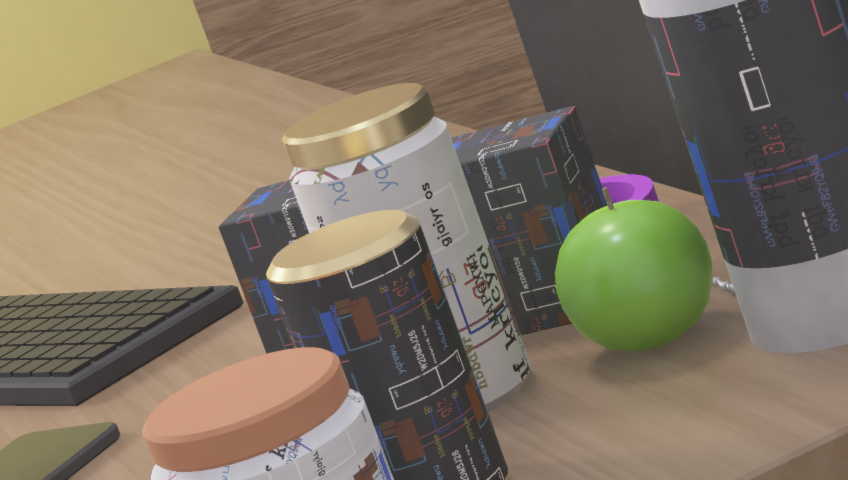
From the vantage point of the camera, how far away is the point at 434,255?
116.7cm

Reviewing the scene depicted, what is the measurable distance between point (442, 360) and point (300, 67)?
130.81 inches

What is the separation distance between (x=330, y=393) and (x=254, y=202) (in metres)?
0.364

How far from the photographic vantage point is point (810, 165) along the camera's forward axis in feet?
3.599

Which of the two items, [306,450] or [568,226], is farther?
[568,226]

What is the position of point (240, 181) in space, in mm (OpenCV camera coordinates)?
(-127, -41, 1828)

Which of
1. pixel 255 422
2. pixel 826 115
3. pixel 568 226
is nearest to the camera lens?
pixel 255 422

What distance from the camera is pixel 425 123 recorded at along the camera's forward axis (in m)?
1.169

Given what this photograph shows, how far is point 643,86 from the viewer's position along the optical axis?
2303 mm

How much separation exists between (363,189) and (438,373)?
4.91 inches

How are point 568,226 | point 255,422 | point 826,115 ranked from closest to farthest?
point 255,422 < point 826,115 < point 568,226

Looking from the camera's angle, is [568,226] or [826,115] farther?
[568,226]

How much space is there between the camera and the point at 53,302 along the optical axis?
5.257 feet

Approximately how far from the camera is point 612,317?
3.838ft

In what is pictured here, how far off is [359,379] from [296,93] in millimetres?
1023

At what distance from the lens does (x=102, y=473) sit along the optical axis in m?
1.302

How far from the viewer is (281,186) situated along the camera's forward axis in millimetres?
1343

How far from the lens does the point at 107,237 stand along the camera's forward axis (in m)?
1.804

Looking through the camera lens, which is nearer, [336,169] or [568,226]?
[336,169]

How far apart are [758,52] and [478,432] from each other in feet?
0.636

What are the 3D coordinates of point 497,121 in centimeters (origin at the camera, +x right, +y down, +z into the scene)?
(12.2, -19.6, 436.6)

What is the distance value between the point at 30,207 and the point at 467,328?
87.7cm

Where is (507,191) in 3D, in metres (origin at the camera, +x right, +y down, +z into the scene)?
(0.040, -0.023, 1.257)
